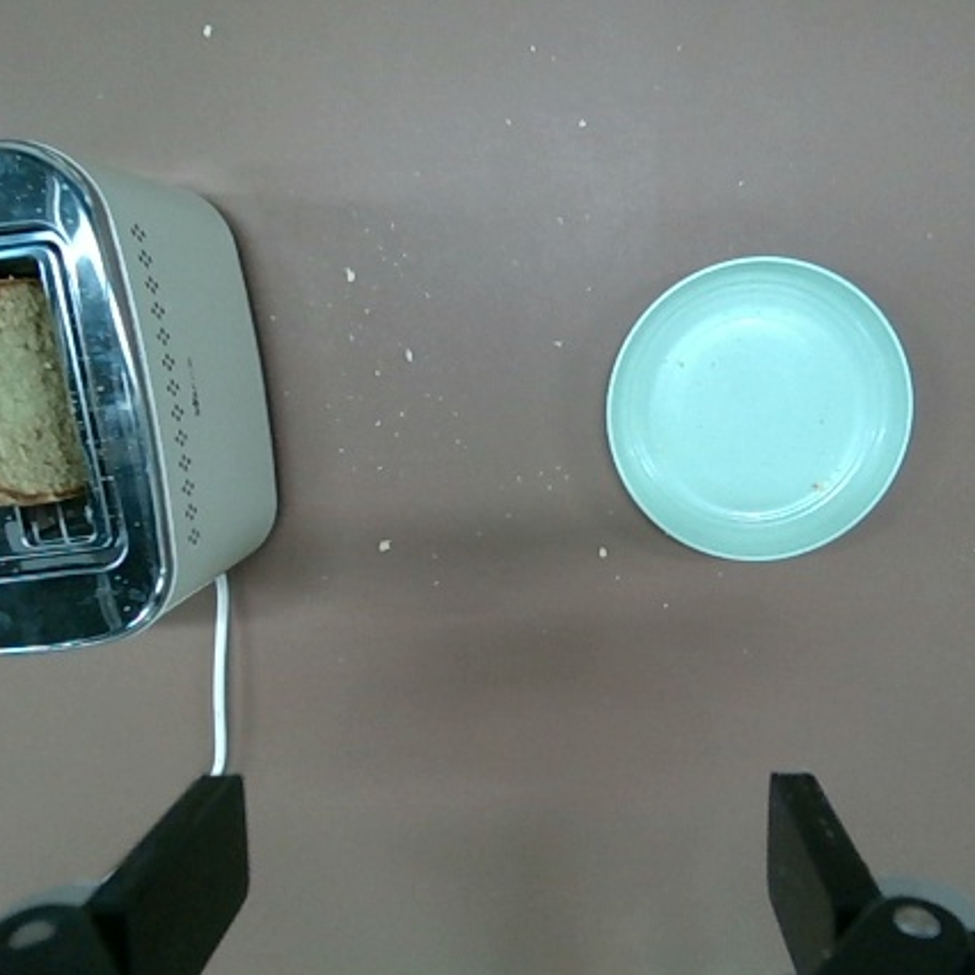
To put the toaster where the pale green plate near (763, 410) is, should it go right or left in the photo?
Right
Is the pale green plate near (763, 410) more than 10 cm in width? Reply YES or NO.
YES
